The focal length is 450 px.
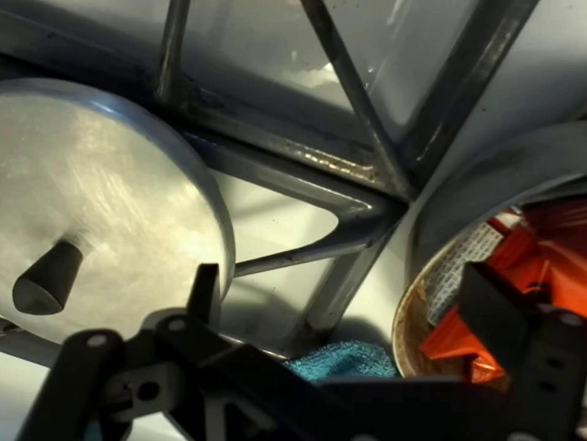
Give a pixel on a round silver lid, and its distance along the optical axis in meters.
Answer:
[108, 184], 0.189 meters

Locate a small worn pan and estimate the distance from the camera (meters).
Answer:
[411, 325], 0.204 meters

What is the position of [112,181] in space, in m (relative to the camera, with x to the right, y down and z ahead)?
(-0.078, -0.017, 0.188)

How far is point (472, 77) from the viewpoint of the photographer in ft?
0.656

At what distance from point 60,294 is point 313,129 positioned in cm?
13.9

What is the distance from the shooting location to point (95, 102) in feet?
0.578

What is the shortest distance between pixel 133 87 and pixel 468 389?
186 mm

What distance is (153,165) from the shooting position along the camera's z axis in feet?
0.606

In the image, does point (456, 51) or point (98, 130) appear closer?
point (98, 130)

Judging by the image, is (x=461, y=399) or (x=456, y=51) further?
(x=456, y=51)

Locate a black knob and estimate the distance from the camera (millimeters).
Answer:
(47,278), 183 millimeters

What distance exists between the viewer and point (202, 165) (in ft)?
0.647

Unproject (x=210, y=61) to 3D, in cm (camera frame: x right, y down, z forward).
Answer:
(-4.2, -8.1, 22.6)

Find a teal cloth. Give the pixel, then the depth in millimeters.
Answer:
(346, 360), 263 millimeters

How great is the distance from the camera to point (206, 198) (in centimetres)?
19.3

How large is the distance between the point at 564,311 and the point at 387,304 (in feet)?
0.520

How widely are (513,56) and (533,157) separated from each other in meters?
0.050

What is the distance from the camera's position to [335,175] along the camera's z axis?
231mm

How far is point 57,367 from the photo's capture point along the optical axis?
9.4 cm

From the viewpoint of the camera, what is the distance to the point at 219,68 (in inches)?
8.95
